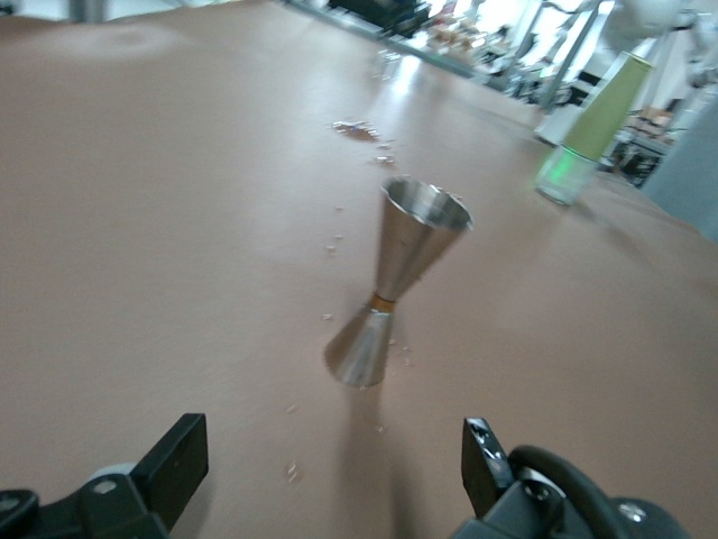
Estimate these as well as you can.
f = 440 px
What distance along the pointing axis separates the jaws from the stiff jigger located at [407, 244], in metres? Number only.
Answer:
0.047
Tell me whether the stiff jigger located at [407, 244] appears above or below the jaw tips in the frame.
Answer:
above
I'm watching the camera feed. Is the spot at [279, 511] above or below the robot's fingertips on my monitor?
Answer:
below
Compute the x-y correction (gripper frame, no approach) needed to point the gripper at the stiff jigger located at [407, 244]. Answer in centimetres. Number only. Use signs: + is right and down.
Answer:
[3.2, -7.3]
